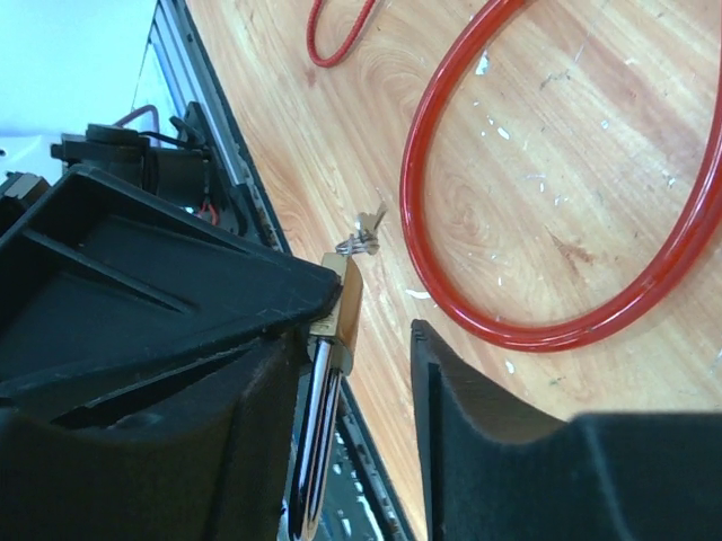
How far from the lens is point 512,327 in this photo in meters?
0.250

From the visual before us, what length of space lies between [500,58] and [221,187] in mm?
346

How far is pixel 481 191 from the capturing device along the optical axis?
0.270 meters

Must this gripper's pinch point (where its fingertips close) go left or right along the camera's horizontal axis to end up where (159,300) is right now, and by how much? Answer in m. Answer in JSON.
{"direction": "left", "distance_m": 0.050}

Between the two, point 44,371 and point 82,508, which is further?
point 44,371

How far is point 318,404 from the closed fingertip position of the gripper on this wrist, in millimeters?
28

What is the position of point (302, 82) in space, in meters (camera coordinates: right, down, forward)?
(-0.048, -0.156, 0.404)

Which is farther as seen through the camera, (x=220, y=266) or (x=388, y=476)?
(x=388, y=476)

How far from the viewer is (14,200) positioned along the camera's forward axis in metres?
0.136

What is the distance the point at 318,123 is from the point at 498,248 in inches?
7.77

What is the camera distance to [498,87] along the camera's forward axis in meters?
0.258

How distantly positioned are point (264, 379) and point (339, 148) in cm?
29.3

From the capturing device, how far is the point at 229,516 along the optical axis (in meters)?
0.077

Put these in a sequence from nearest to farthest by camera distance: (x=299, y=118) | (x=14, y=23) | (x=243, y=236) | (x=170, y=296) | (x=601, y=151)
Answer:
1. (x=170, y=296)
2. (x=601, y=151)
3. (x=299, y=118)
4. (x=243, y=236)
5. (x=14, y=23)

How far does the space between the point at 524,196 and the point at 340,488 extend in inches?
10.83

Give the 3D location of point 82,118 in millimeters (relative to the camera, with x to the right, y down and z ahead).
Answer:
(-433, -237, 765)

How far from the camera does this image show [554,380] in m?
0.240

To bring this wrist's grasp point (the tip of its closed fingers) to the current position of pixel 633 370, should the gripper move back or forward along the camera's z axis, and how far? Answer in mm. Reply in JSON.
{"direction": "forward", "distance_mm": 61}

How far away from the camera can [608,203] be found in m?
0.215

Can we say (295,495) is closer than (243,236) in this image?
Yes

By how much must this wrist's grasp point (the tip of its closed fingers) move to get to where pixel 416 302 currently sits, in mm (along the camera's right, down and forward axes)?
(37, 2, 164)

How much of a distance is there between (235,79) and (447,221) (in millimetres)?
325

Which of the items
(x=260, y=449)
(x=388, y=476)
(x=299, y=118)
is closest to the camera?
(x=260, y=449)

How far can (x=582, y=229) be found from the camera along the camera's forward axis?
0.225 metres

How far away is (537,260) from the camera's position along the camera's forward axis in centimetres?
24.4

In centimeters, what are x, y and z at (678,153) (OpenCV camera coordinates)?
(13.0, -4.8, 19.2)

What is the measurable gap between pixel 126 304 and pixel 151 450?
0.286ft
